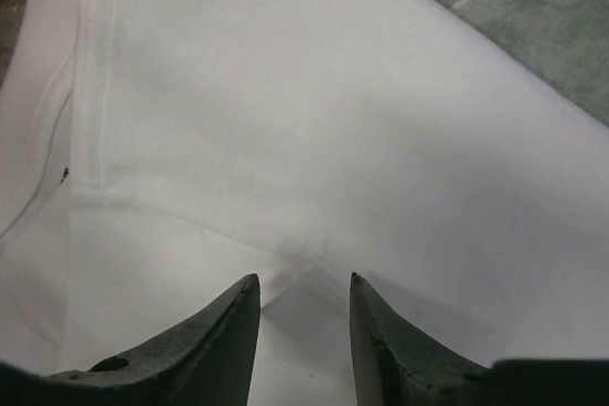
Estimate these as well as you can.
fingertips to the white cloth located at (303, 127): 5.6cm
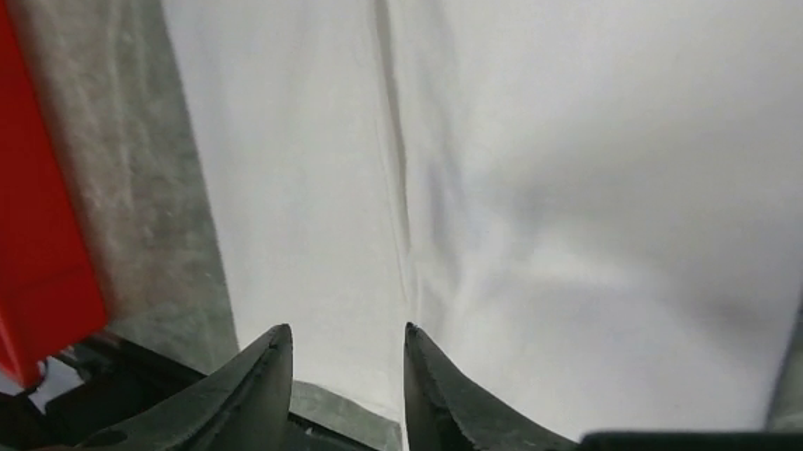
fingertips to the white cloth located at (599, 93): 10.2cm
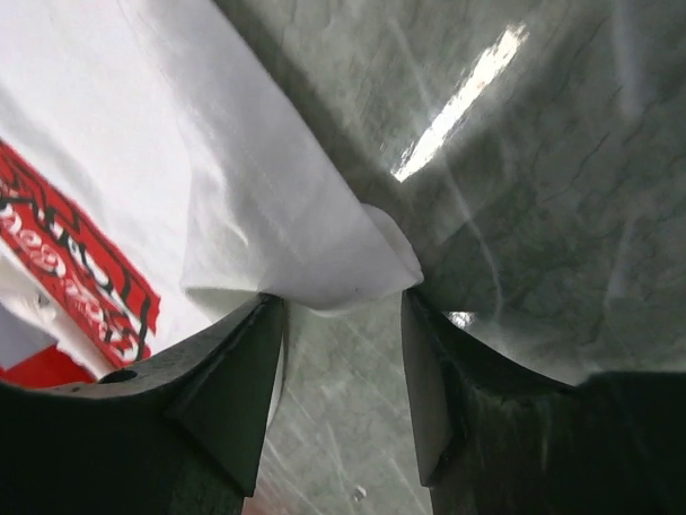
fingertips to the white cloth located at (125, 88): 13.3cm
